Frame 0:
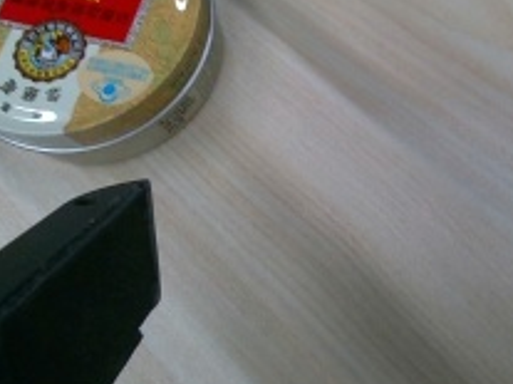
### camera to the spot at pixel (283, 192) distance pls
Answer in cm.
14.9

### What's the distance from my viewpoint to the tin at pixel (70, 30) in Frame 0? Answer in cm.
14.6

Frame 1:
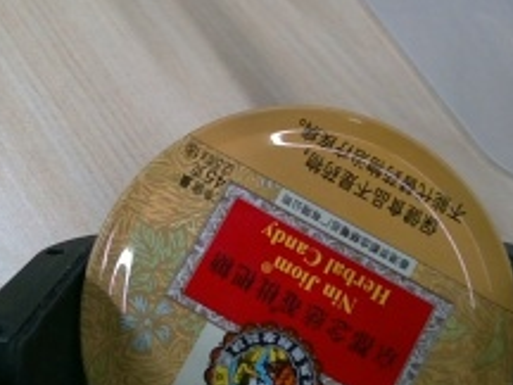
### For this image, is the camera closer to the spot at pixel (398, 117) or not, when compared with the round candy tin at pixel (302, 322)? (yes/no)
No.

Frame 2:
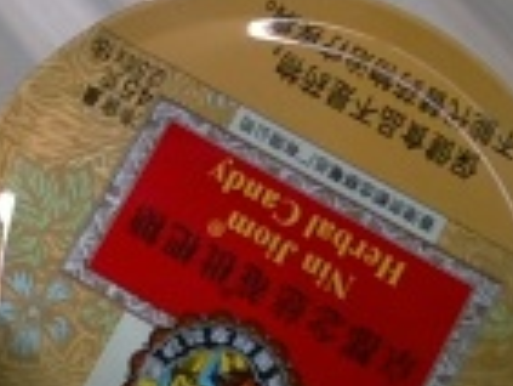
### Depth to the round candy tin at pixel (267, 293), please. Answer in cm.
7.9

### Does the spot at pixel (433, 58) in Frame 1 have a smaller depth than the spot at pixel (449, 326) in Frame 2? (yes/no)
No.

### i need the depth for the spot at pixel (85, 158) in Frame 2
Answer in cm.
7.8

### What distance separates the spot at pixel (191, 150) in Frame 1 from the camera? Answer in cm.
8.1

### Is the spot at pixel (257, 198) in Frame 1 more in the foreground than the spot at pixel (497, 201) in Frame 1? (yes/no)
Yes.

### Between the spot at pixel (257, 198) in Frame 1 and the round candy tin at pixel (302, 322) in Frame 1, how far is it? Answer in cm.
2.0

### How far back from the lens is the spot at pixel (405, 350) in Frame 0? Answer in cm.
13.3

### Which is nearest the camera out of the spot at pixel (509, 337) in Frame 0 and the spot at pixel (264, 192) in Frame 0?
spot at pixel (509, 337) in Frame 0

